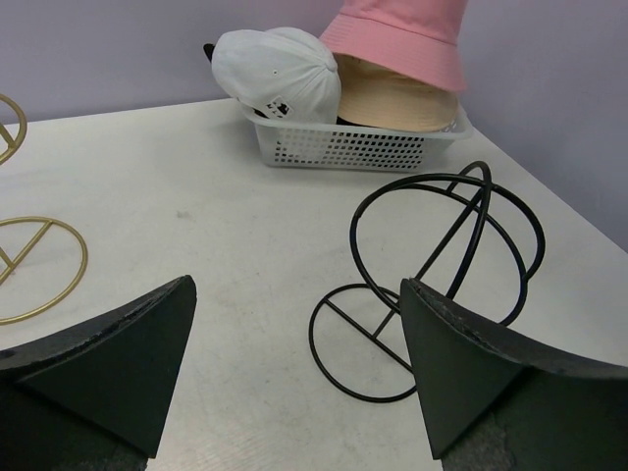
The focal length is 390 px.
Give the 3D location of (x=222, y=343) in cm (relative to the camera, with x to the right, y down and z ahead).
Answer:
(-9.5, 11.0, 40.7)

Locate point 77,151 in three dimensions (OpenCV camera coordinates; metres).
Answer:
(-0.341, -0.128, 0.555)

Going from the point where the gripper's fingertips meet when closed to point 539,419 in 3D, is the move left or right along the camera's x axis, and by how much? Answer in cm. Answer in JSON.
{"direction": "right", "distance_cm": 4.0}

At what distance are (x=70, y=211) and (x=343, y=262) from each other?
35.6 cm

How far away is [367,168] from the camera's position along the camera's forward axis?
626 millimetres

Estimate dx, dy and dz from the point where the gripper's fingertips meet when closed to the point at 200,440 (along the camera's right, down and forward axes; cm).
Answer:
(-9.5, 16.4, 19.6)

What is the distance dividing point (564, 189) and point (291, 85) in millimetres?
587

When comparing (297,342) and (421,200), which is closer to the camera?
(297,342)

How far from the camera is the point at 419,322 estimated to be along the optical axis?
0.12 meters

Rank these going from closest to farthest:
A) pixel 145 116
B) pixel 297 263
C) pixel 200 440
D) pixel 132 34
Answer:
pixel 200 440
pixel 297 263
pixel 132 34
pixel 145 116

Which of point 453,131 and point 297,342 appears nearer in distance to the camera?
point 297,342

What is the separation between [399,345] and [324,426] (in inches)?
5.04

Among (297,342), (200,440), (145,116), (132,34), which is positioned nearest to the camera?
(200,440)

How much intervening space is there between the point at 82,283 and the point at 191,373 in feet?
0.54

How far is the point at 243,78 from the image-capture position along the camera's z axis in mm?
475

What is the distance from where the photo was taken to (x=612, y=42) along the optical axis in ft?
2.02

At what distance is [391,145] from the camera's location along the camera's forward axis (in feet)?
1.87

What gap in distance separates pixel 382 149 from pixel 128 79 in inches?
16.45

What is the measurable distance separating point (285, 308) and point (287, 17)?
51.0 centimetres

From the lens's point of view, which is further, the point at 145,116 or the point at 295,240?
the point at 145,116

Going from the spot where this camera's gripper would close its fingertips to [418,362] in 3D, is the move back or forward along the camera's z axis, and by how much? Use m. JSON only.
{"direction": "back", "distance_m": 0.024}

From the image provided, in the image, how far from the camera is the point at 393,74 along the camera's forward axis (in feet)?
1.75

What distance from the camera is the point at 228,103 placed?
699 millimetres

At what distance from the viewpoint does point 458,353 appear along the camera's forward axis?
0.297 ft

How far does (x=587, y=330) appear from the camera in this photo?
502 millimetres

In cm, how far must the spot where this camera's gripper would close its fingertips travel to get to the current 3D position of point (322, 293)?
32.4

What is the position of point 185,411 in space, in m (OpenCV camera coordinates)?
(-0.118, 0.161, 0.358)
